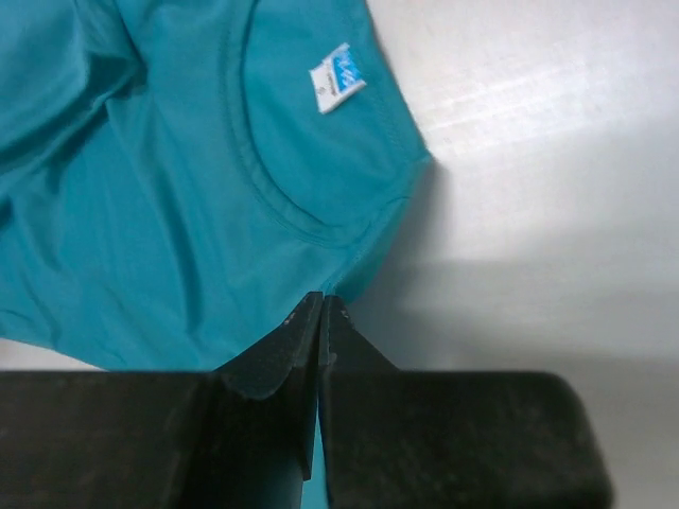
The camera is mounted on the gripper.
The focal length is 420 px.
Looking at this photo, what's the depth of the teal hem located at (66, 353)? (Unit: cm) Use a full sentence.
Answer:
Looking through the camera, the teal hem located at (66, 353) is about 35.8 centimeters away.
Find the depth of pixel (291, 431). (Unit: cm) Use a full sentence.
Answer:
Pixel (291, 431) sits 7.9 centimeters from the camera.
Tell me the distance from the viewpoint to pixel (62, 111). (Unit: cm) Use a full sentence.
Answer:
Relative to the camera, pixel (62, 111) sits at a depth of 30.7 centimeters.
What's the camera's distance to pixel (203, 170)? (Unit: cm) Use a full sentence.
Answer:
The picture puts pixel (203, 170) at a depth of 25.4 centimeters.
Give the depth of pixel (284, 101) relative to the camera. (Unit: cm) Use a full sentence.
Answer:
The depth of pixel (284, 101) is 22.0 centimeters.
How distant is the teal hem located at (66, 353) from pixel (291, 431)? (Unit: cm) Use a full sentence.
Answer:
A string stretched from pixel (291, 431) to the teal hem located at (66, 353) would measure 36.4 centimeters.
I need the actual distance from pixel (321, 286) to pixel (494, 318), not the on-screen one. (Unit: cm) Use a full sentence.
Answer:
The real-world distance between pixel (321, 286) and pixel (494, 318) is approximately 8.3 centimeters.
